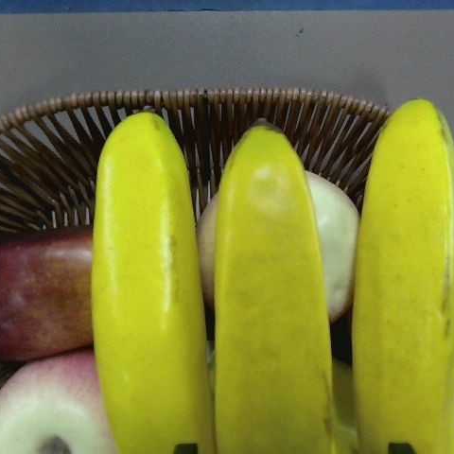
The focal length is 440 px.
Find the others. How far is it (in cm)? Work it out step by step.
Pixel: (148, 303)
Edges: (91, 291), (200, 281)
Size in pixels = √((200 - 91)² + (291 - 281)²) = 109 px
True size ≈ 4.0 cm
Depth = focal length · true size / size in pixels = 440 · 4.0 / 109 = 16.1 cm
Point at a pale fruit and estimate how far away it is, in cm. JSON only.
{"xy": [336, 228], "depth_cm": 18.1}
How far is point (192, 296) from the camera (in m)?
0.164
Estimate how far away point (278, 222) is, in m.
0.142
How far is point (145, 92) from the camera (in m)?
0.199
